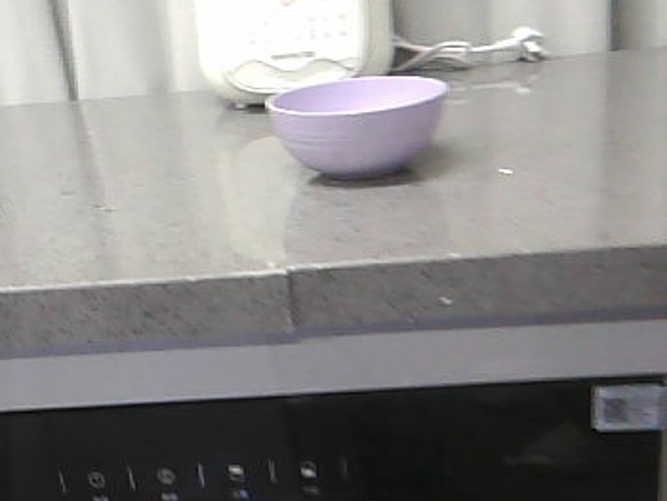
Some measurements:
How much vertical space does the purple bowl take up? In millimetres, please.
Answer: ~59 millimetres
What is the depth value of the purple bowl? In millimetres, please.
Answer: ~651 millimetres
